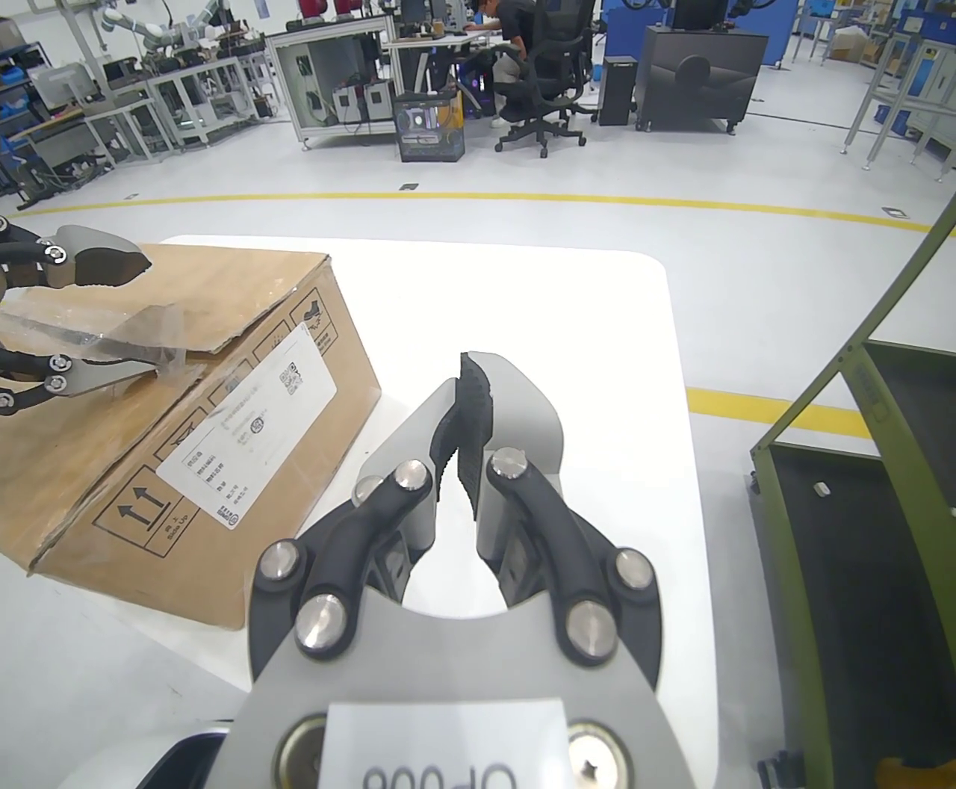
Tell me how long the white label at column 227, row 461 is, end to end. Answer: That's around 12.1 cm.
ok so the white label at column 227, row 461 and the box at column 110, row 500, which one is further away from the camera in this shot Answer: the white label
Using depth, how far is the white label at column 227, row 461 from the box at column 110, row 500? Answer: Approximately 6.0 cm.
